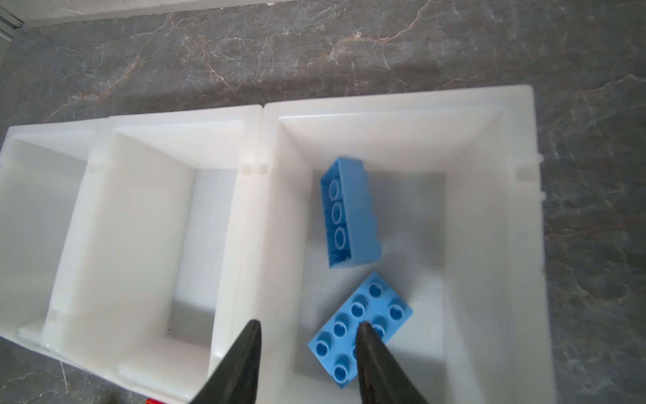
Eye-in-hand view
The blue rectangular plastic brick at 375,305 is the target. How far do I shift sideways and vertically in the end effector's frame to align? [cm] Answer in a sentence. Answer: To center the blue rectangular plastic brick at 375,305 on the tool axis, the gripper moves 4.2 centimeters to the right and 2.9 centimeters down.
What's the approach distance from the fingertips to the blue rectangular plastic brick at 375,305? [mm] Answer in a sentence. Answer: Moving straight along its axis, the tool tip reaches the level of the blue rectangular plastic brick at 375,305 after 36 millimeters.
